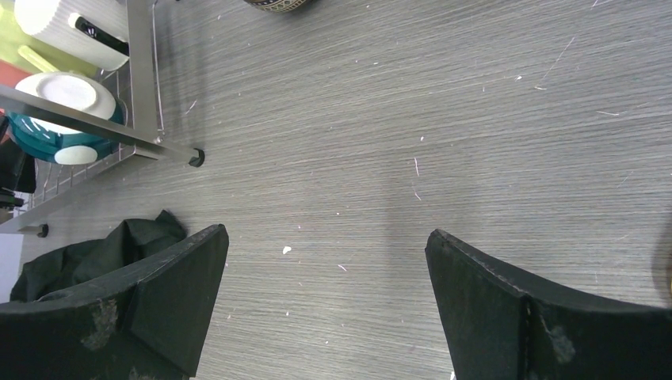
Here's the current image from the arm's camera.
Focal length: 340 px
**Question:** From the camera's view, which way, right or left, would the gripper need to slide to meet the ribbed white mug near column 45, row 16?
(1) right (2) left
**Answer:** 2

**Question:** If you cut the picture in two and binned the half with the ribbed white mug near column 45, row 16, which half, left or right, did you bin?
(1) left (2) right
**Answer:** 1

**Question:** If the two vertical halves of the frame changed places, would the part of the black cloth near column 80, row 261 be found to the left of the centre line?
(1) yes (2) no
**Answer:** 2

